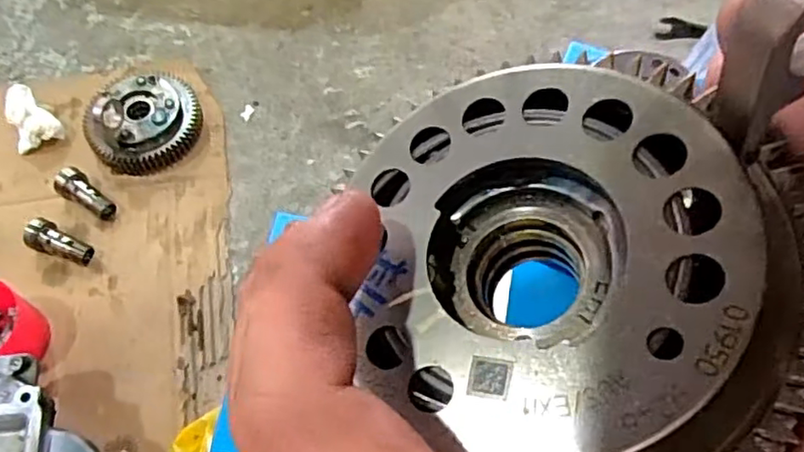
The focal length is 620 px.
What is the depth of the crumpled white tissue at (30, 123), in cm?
55.1
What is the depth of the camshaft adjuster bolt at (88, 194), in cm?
51.9
